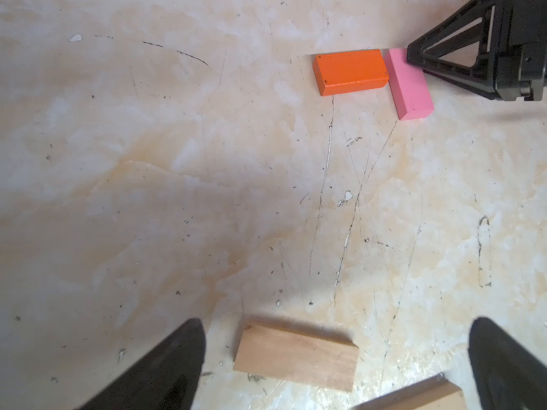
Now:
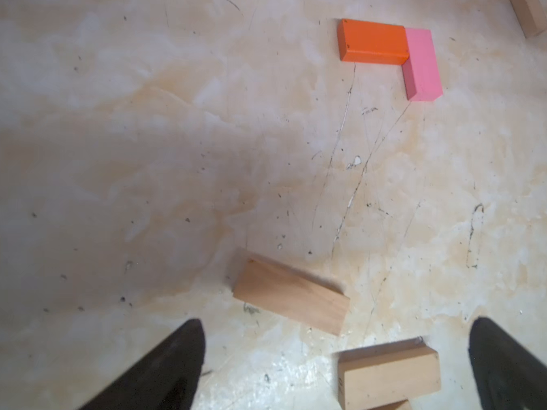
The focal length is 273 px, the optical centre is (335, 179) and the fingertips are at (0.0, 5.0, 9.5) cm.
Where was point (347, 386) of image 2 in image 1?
out of view
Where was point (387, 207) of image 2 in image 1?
[386, 238]
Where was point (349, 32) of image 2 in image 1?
[325, 66]
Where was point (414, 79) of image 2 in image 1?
[402, 99]
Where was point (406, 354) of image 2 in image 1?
[428, 397]
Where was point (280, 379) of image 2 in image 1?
out of view
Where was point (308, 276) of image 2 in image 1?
[312, 329]
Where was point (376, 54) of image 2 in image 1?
[355, 82]
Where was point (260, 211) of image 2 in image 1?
[253, 269]
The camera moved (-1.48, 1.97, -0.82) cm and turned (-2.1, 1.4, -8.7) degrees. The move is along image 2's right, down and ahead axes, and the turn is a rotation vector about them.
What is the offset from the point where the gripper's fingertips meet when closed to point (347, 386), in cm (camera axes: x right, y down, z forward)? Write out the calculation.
In image 1: out of view, so can't triangulate
Estimated depth: about 18.1 cm
Right of the camera: about 0.8 cm
Down from the camera: about 12.8 cm
From the fingertips = (right, down, depth) - fingertips = (0.8, 12.8, 18.1) - (0.0, 5.0, 9.5) = (0.8, 7.8, 8.6) cm
Between the fingers? no
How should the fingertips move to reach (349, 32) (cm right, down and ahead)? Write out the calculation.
In image 1: (325, 66)
Lens distortion: small, but non-square pixels can throw off triangulation
Estimated depth: about 22.7 cm
Right of the camera: about 1.1 cm
Down from the camera: about -11.5 cm
From the fingertips = (right, down, depth) - fingertips = (1.1, -11.5, 22.7) - (0.0, 5.0, 9.5) = (1.1, -16.5, 13.2) cm
Between the fingers? no
